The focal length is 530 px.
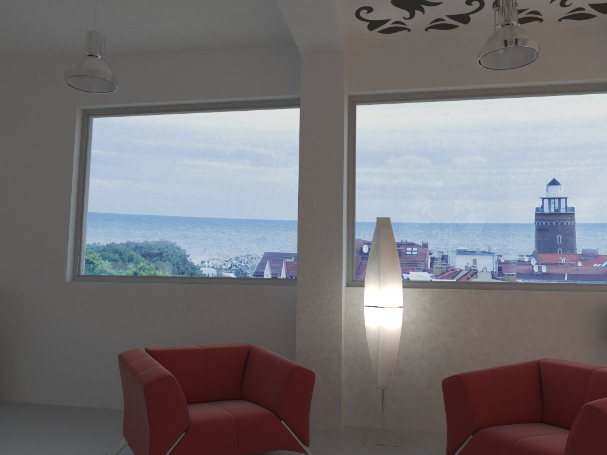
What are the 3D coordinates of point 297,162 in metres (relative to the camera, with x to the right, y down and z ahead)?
(-0.06, -0.63, 5.04)

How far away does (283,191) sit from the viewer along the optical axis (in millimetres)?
5039

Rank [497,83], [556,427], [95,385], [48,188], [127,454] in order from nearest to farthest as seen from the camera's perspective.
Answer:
[556,427] → [127,454] → [497,83] → [95,385] → [48,188]

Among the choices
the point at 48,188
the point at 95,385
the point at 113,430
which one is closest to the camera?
the point at 113,430

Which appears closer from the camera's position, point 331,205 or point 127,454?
point 127,454

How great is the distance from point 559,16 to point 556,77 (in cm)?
50

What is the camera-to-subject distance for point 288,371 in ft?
11.6

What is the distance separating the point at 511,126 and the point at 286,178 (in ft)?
6.88

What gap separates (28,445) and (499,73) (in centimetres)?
486

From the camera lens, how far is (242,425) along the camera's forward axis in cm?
329

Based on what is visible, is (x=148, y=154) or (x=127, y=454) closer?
(x=127, y=454)

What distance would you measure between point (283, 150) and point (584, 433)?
3.45 meters

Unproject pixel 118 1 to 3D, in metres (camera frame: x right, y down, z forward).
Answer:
(-1.51, -1.85, 4.31)

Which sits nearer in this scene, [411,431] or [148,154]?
[411,431]

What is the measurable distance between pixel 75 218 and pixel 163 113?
55.6 inches

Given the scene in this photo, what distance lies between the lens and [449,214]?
472cm

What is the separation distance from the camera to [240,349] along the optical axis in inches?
161

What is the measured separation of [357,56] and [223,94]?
4.40 ft

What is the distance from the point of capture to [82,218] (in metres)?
5.42

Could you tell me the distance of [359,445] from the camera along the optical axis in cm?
402

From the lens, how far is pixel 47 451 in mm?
3772

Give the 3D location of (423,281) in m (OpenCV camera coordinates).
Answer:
(1.07, 0.48, 4.68)

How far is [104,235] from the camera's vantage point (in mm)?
5362
